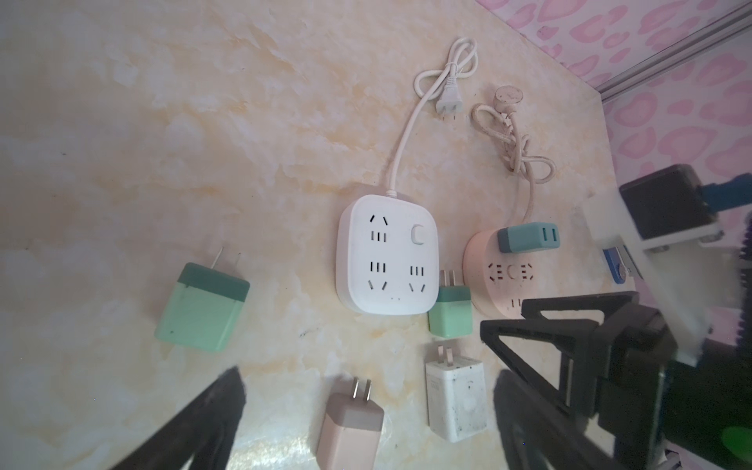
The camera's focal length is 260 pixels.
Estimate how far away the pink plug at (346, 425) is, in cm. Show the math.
Real size ~ 4.6 cm
Edge pixels: (323, 420), (381, 433)
Apparent size = sqrt((381 - 323)**2 + (433 - 420)**2) = 59 px
Depth = focal length * real size / apparent size = 260 * 4.6 / 59 = 20.3 cm
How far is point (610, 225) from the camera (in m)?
0.153
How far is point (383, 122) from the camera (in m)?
0.293
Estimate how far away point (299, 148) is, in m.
0.241
